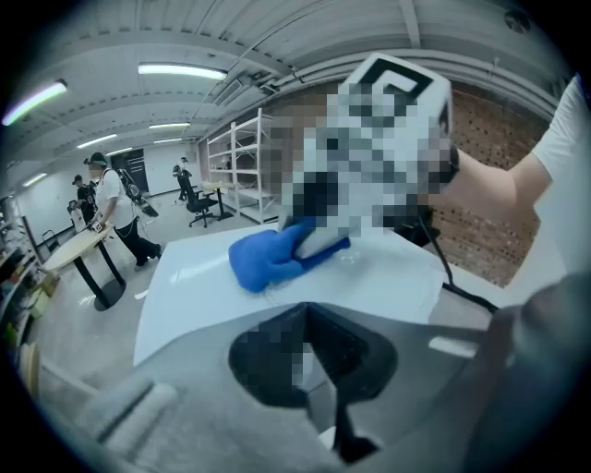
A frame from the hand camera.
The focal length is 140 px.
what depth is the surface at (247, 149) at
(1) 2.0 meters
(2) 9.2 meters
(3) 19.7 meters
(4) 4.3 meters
1

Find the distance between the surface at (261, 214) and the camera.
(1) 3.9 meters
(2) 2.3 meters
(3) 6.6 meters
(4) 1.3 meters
2

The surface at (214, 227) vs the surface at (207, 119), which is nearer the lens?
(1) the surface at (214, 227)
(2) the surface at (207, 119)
1

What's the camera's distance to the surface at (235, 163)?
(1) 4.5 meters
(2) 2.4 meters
2

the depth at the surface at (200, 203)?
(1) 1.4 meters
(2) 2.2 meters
2

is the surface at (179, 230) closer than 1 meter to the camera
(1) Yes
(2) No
2

